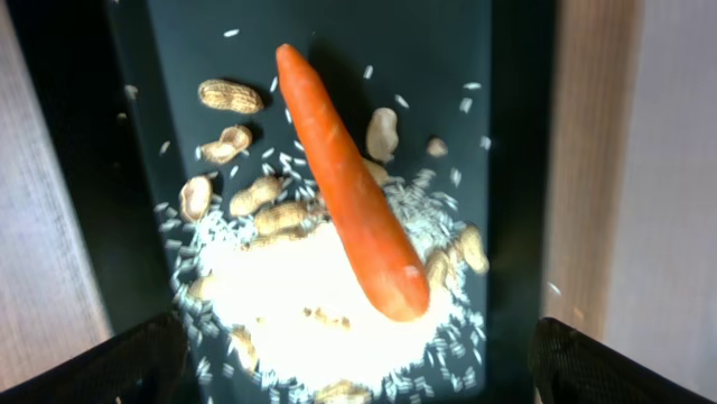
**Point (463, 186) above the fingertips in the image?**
Yes.

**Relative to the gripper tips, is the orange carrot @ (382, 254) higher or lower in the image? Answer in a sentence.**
The orange carrot @ (382, 254) is higher in the image.

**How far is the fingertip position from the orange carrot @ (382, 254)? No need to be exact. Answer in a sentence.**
Distance from the claw tips to the orange carrot @ (382, 254) is estimated at 0.06 meters.

